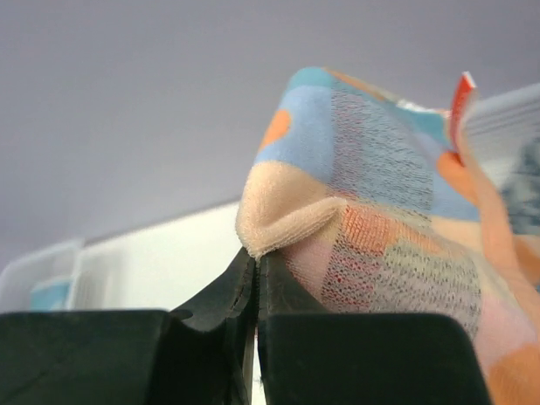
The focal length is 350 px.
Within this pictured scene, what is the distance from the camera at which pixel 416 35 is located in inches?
16.15

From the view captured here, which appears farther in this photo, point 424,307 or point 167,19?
point 167,19

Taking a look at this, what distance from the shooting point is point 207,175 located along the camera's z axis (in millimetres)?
642

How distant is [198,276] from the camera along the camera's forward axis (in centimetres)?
68.4

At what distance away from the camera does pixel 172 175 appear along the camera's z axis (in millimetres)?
639

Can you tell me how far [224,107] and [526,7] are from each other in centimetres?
38.4

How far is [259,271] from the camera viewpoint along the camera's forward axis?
10.7 centimetres

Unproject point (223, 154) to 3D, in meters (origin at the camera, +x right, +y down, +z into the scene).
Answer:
(-0.079, -0.082, 0.591)

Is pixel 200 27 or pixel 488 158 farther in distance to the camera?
pixel 488 158

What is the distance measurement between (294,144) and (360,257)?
64 mm

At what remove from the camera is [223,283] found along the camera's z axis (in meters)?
0.10

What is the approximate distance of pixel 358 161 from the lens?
184 mm

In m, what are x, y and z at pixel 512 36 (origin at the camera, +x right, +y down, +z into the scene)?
(0.297, -0.204, 0.416)

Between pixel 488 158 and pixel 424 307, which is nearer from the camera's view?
pixel 424 307

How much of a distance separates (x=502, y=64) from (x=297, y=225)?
47.5cm

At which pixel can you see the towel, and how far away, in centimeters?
(385, 236), 14.3 centimeters

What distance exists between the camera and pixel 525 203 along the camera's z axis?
0.46m

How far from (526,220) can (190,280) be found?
0.57 metres
